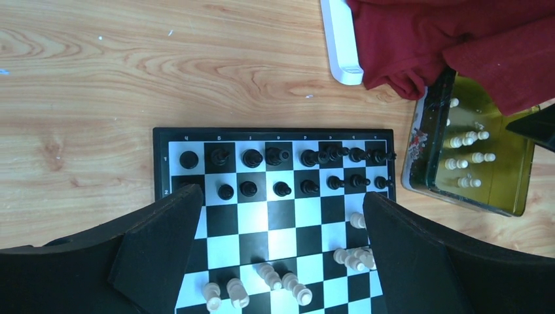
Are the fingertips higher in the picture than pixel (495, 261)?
Yes.
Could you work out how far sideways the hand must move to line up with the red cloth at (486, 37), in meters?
0.201 m to the right.
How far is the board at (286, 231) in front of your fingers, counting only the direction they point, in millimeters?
56 mm.
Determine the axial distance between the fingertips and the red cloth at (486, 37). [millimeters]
194 mm.
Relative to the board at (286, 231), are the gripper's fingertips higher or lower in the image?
Higher.
